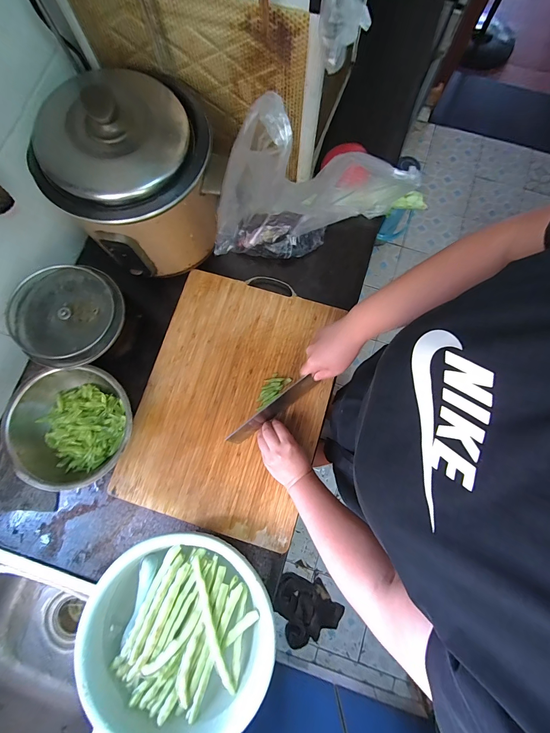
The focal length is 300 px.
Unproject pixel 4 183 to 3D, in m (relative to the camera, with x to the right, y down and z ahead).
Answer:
(-0.422, -0.286, 0.475)

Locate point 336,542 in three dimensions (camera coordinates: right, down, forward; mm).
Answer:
(75, 215, 370)

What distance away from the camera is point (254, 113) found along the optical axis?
13.39 inches

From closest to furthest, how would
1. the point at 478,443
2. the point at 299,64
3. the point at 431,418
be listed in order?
the point at 478,443 → the point at 431,418 → the point at 299,64

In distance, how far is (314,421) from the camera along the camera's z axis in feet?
1.825

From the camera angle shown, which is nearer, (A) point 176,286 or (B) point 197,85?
(B) point 197,85

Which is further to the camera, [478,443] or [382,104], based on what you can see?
[382,104]

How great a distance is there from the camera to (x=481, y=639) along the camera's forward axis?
188 millimetres

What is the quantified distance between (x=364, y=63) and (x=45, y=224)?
1.048 metres

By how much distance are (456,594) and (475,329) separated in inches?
7.24

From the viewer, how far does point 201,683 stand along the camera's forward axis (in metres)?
0.445

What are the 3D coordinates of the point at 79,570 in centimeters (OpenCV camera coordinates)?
(-34.0, 35.5, 52.9)

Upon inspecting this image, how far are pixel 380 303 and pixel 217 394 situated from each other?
323mm

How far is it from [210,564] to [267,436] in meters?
0.215

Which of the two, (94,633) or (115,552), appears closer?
(94,633)

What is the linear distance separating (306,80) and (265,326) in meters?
0.364

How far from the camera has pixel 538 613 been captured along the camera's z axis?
164mm

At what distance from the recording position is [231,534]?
0.516 m

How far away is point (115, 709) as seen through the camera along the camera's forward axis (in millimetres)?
425

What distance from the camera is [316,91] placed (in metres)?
0.430

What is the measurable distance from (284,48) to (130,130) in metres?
0.232

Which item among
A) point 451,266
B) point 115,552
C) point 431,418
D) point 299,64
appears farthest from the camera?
point 115,552

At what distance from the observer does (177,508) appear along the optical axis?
1.722 ft
